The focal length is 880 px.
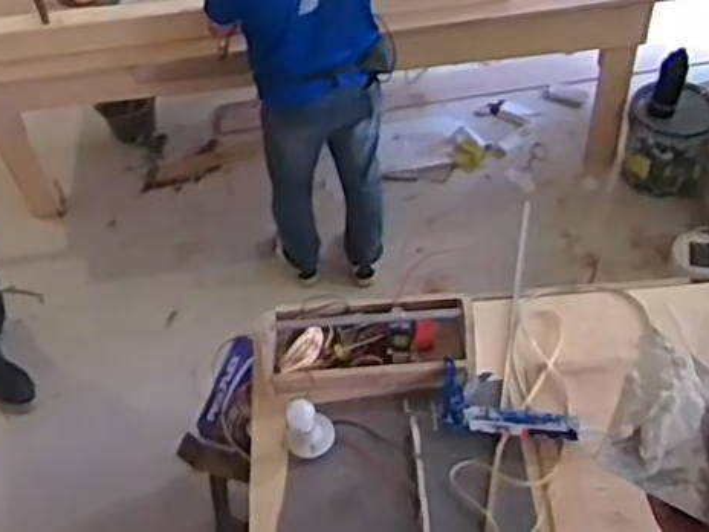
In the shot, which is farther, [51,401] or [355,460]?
[51,401]

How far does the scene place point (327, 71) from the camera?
2.279 metres

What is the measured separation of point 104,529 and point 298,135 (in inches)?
48.07

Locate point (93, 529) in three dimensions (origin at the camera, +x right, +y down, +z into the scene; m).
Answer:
(-0.720, 0.728, 2.419)

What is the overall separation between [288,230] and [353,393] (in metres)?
1.105

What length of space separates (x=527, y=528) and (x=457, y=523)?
0.130m

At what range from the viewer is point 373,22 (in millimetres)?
2274

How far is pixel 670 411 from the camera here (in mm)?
547

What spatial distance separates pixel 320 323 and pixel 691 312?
2.542ft

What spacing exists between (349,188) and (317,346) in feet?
3.339

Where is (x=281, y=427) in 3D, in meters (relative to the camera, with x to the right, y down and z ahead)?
(-0.144, 0.320, 1.741)

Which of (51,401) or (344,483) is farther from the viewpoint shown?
(51,401)

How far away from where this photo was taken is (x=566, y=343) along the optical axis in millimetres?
1862

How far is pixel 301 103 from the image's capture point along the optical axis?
7.789ft

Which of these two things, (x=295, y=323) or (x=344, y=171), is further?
(x=344, y=171)

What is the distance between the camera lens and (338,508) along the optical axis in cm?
165.2

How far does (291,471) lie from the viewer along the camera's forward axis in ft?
5.566

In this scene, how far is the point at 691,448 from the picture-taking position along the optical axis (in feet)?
1.843

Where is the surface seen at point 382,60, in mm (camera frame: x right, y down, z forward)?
(75, -547, 2334)

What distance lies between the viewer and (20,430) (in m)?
2.641

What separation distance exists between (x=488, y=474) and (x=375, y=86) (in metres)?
1.174
